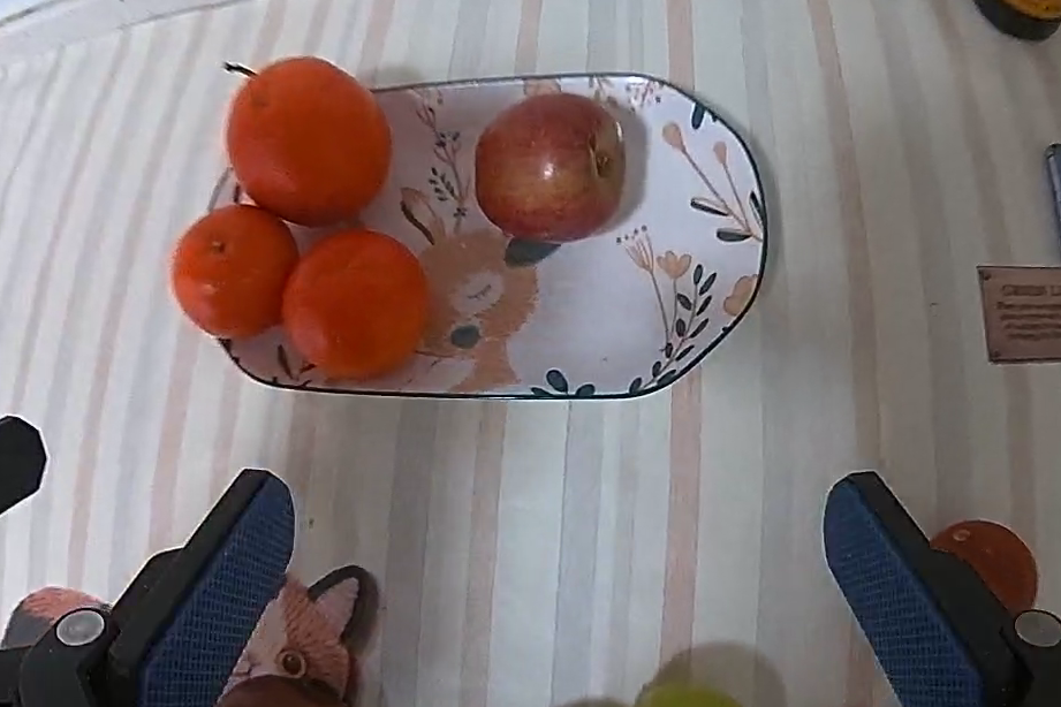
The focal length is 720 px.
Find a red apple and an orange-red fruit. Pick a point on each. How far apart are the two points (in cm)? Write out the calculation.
Red apple: pixel (551, 166), depth: about 28.6 cm
Orange-red fruit: pixel (994, 554), depth: about 22.3 cm
Gap in the image plane: about 22.8 cm
Depth gap = 28.6 - 22.3 = 6.3 cm
Straight-line distance = sqrt(gap in the image plane^2 + depth gap^2) = sqrt(22.8^2 + 6.3^2) = 23.7 cm
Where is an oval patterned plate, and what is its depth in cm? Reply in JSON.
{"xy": [677, 295], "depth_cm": 31.6}
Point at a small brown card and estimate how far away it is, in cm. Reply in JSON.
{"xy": [1043, 316], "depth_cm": 29.4}
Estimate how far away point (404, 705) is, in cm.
27.6
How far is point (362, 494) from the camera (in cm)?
31.3
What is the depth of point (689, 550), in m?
0.285
